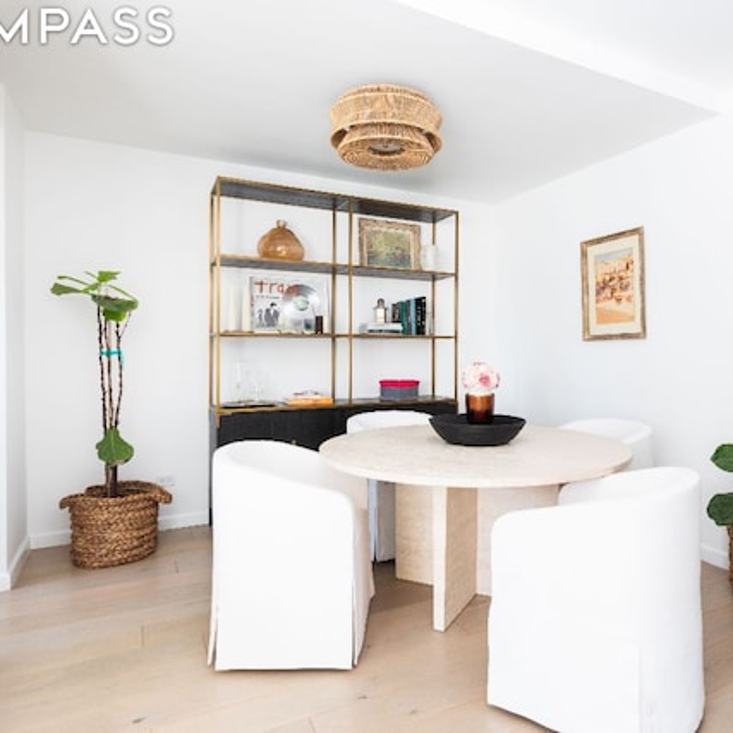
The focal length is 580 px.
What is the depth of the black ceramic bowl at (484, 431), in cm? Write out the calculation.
Edge pixels: (429, 422), (524, 426)
Real span ≈ 37.9 cm
Apparent span = √((524 − 429)² + (426 − 422)²) = 95 px
Depth = focal length × real span ÷ apparent span = 580 × 37.9 ÷ 95 = 231.4 cm
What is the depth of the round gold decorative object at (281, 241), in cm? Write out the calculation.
Edge pixels: (256, 247), (304, 247)
Real span ≈ 29.9 cm
Apparent span = 304 − 256 = 48 px
Depth = focal length × real span ÷ apparent span = 580 × 29.9 ÷ 48 = 361.3 cm
